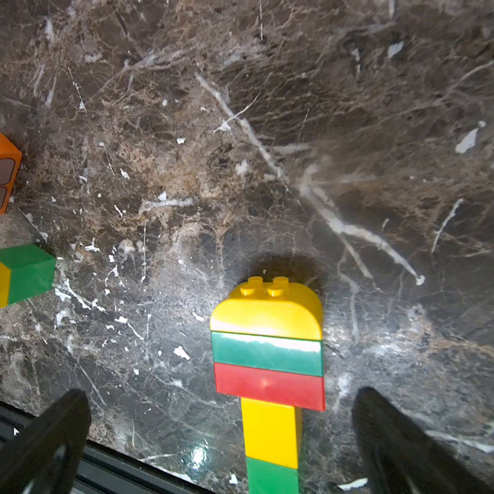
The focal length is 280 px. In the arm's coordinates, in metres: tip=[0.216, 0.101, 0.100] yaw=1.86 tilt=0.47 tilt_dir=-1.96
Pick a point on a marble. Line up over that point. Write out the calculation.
Marble: at (369, 150)
Spot straight below the gripper: (264, 325)
Error right in the picture ≈ 0.046 m
Error up in the picture ≈ 0.089 m
Picture right, in the arm's axes = (cos(yaw), sin(yaw)) = (cos(1.86), sin(1.86)) = (-0.285, 0.958)
Picture up, in the arm's axes = (-sin(yaw), cos(yaw)) = (-0.958, -0.285)
Move = error right × picture right + error up × picture up = 0.046 × (-0.285, 0.958) + 0.089 × (-0.958, -0.285) = (-0.098, 0.019) m
Goal = tip + move = (0.216, 0.101) + (-0.098, 0.019) = (0.118, 0.120) m
Length of the move = √((-0.098)² + 0.019²) = 0.100 m
Lined up before the move (within 0.02 m)? 0.100 ≥ 0.02, so no
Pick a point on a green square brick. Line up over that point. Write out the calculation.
Green square brick: at (31, 264)
Spot straight below the gripper: (264, 325)
Error right in the picture ≈ -0.202 m
Error up in the picture ≈ 0.009 m
Picture right, in the arm's axes = (cos(yaw), sin(yaw)) = (cos(1.86), sin(1.86)) = (-0.285, 0.958)
Picture up, in the arm's axes = (-sin(yaw), cos(yaw)) = (-0.958, -0.285)
Move = error right × picture right + error up × picture up = -0.202 × (-0.285, 0.958) + 0.009 × (-0.958, -0.285) = (0.049, -0.196) m
Goal = tip + move = (0.216, 0.101) + (0.049, -0.196) = (0.265, -0.095) m
Length of the move = √(0.049² + (-0.196)²) = 0.202 m
Lined up before the move (within 0.02 m)? 0.202 ≥ 0.02, so no
